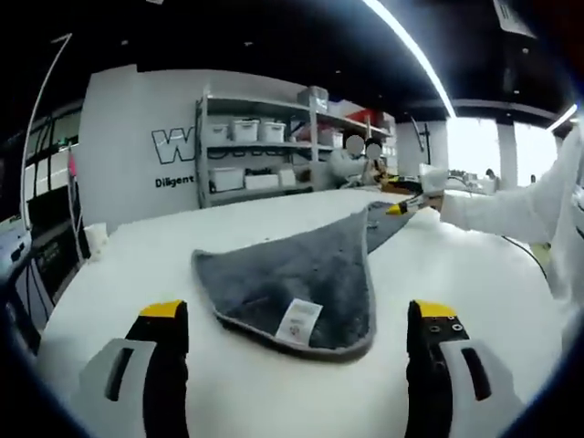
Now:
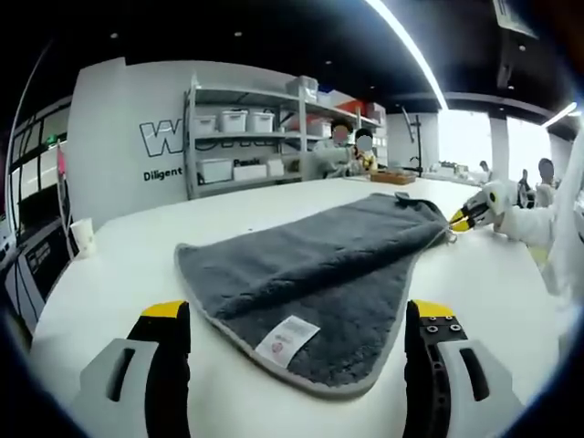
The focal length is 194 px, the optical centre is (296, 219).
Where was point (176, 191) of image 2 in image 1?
[188, 198]
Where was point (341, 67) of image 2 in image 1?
[351, 77]
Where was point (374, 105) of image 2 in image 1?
[383, 114]
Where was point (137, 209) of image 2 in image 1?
[148, 215]
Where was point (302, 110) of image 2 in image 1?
[313, 120]
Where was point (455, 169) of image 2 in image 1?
[464, 177]
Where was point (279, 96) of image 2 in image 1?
[290, 106]
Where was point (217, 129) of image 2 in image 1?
[229, 137]
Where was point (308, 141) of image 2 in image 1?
[320, 151]
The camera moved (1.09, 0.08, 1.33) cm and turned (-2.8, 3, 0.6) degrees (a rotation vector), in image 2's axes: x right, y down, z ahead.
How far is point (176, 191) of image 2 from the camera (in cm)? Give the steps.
Same point in image 1: (188, 198)
Lens distortion: too large to triangulate
Estimated depth ≈ 214.6 cm
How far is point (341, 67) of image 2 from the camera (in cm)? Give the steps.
Same point in image 1: (351, 77)
Lens distortion: too large to triangulate
Estimated depth ≈ 278.2 cm
